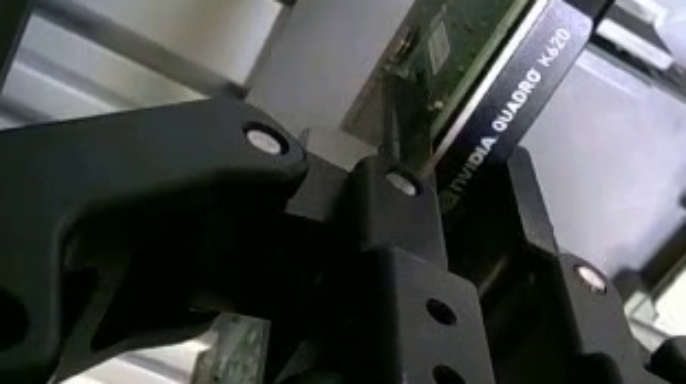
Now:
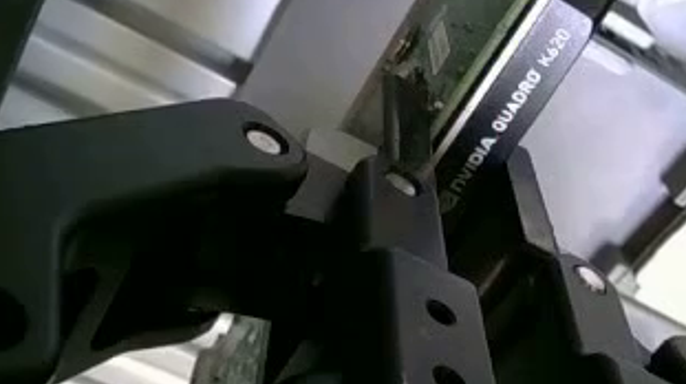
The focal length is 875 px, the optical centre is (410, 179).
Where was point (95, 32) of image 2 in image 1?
[82, 57]
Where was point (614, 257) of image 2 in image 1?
[632, 283]
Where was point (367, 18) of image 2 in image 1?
[367, 39]
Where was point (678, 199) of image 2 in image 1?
out of view
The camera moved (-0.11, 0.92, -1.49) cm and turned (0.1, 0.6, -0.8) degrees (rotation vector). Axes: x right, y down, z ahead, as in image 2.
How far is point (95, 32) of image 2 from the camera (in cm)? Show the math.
Same point in image 1: (82, 57)
Lens distortion: small
Corrected for the turn = (82, 57) rotated by (-0.1, -0.6, 0.8) degrees = (73, 53)
Parallax in x = 73 − 95 = -22 px
Pixels from centre = 73 − 410 = -337 px
Depth = (focal length × move right − pixels from centre × move ahead) / parallax = (875 × (-0.11) − (-337) × (-1.49)) / (-22) = (-96.25 − 502.13) / (-22) = -598.38 / (-22) = 27.2 cm
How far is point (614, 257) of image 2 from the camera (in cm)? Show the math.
Same point in image 1: (632, 283)
Lens distortion: small
Corrected for the turn = (632, 283) rotated by (-0.1, -0.6, 0.8) degrees = (621, 287)
Parallax in y = 287 − 257 = 30 px
Pixels from centre = 287 − 179 = 108 px
Depth = (focal length × move down − pixels from centre × move ahead) / parallax = (875 × 0.92 − 108 × (-1.49)) / 30 = (805 − (-160.92)) / 30 = 965.92 / 30 = 32.2 cm
